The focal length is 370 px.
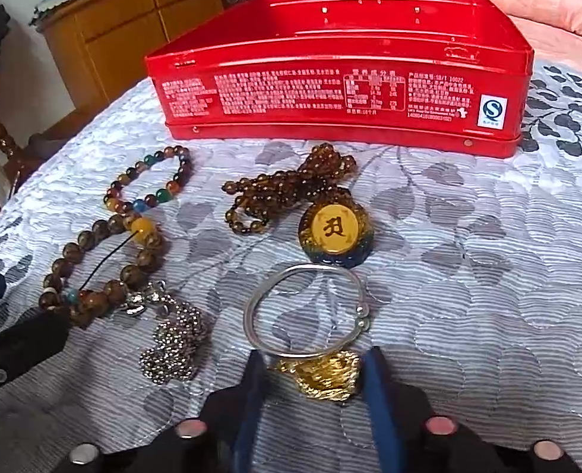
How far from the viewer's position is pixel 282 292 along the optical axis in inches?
5.95

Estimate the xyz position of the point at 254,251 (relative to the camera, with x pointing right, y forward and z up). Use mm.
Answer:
(-17, 170, -7)

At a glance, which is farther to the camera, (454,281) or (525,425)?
(454,281)

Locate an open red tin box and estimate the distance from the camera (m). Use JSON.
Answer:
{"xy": [344, 97], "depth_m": 0.199}

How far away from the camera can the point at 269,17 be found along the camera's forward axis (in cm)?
37.2

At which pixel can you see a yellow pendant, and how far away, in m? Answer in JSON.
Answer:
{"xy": [335, 229], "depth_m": 0.162}

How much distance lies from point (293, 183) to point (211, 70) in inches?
3.80

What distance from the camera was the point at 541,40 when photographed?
0.539 meters

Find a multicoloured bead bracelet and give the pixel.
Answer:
(148,184)

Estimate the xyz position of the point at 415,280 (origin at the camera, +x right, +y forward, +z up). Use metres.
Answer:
(0.051, 0.142, -0.018)

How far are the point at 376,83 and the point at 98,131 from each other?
0.277 metres

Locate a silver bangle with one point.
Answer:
(306, 311)

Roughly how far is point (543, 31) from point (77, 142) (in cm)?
87.9

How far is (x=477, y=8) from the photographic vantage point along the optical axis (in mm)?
289

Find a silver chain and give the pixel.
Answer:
[177, 342]

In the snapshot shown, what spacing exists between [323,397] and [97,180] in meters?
0.234

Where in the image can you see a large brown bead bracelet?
[100,270]

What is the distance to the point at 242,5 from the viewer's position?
329 mm

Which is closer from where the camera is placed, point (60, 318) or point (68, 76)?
point (60, 318)

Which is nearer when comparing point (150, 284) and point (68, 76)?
point (150, 284)

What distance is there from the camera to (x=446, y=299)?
133mm

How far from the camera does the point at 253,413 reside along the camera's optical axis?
9.1cm

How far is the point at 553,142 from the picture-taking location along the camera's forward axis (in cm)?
19.5
